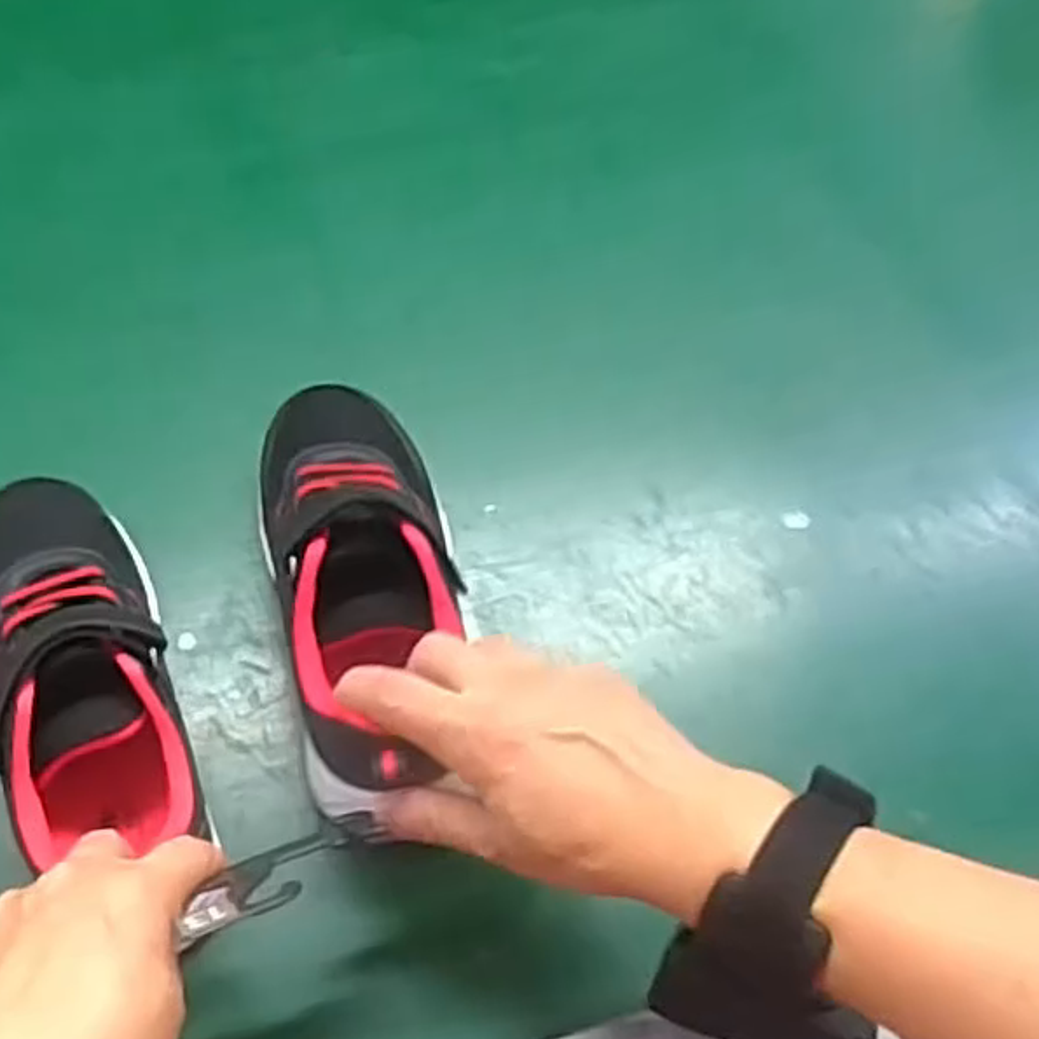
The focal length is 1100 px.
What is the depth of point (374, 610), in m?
0.426
